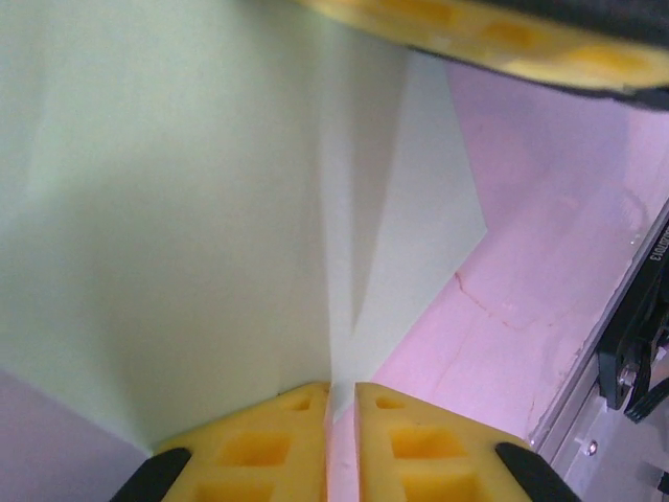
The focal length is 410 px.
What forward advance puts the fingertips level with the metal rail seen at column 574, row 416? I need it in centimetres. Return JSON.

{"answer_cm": 10.5}

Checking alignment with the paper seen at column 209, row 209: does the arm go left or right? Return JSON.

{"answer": "left"}

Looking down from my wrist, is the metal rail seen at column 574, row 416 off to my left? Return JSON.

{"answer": false}

